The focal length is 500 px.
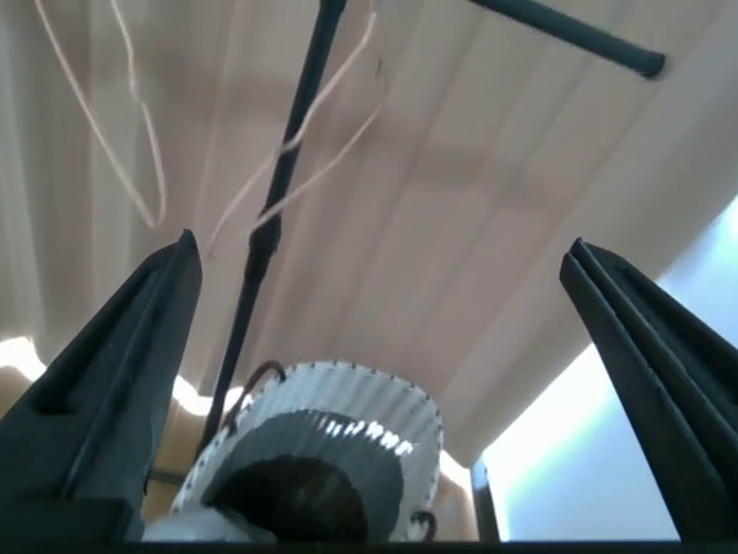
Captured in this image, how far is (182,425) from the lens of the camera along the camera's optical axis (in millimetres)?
1125

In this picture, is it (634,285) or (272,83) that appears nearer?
(634,285)

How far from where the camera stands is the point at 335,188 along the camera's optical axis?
89.0 centimetres

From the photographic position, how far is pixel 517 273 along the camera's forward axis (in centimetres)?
107.4

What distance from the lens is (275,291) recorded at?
3.425ft

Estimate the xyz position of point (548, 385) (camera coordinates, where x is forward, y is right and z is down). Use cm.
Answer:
(111.3, 38.8, 23.5)

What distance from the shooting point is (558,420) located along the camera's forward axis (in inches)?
42.87

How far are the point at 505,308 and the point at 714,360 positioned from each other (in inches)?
38.52

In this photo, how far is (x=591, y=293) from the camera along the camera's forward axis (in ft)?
0.611

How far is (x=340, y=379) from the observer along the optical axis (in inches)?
38.50

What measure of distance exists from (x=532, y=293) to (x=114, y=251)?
2.710ft

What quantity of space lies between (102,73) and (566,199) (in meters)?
0.801

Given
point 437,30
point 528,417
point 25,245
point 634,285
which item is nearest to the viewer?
point 634,285

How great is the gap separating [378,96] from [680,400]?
2.379 feet

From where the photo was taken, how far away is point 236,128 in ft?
2.605

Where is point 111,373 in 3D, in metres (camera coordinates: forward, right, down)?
(0.133, -0.069, 0.026)

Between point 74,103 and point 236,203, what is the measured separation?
0.280 meters

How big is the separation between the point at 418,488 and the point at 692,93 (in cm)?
76.5

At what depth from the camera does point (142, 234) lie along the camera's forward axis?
2.992 feet

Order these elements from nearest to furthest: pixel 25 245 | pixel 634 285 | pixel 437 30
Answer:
pixel 634 285
pixel 437 30
pixel 25 245

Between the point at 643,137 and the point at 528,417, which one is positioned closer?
the point at 643,137

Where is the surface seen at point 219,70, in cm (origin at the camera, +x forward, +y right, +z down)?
(72.4, -21.9, -30.2)

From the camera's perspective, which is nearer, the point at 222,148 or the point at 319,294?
the point at 222,148
